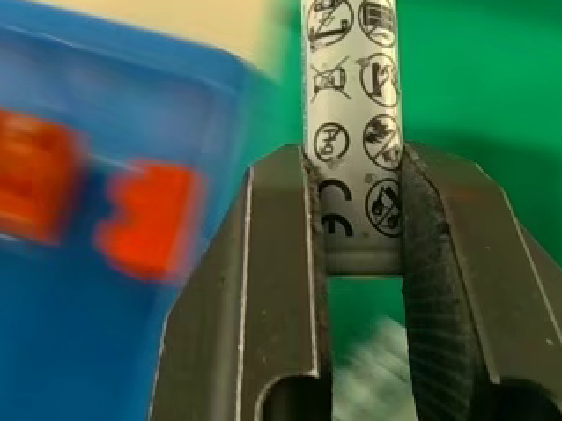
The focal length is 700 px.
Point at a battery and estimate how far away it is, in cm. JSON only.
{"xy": [347, 99], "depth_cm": 9.4}
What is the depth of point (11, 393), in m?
0.176
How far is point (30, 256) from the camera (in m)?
0.193
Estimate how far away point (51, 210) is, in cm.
19.1
